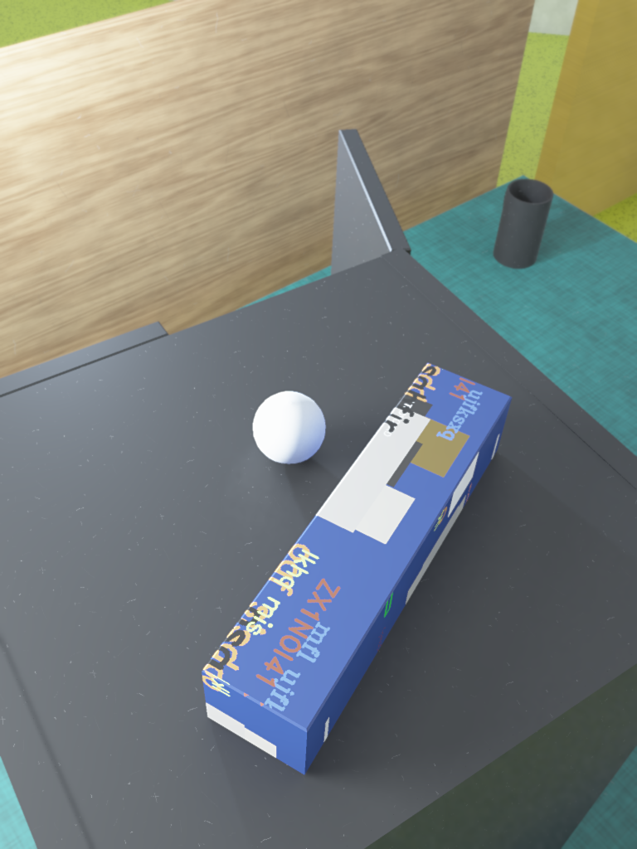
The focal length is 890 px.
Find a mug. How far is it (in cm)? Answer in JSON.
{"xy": [522, 223], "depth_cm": 129.2}
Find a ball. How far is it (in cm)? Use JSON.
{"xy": [289, 427], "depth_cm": 41.8}
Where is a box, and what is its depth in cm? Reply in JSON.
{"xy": [353, 570], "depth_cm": 35.5}
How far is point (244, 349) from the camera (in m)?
0.50
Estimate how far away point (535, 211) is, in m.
1.28
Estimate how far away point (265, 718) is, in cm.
32.2
